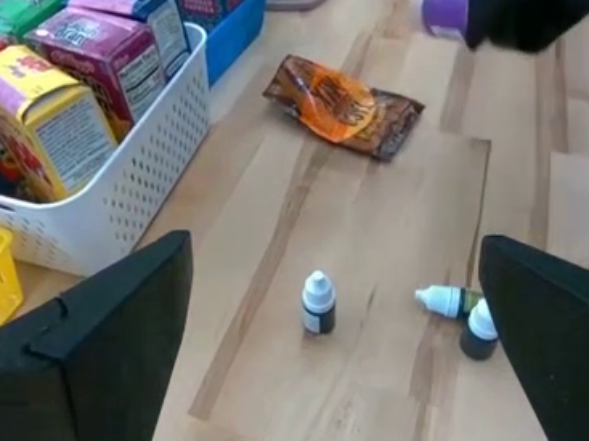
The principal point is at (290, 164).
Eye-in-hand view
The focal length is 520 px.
Input: Determine the 3D coordinates of the orange-brown packet in the camera frame, defined as x right, y up, z backward, and express them in cm.
Output: (5.9, 3.8, -43.1)
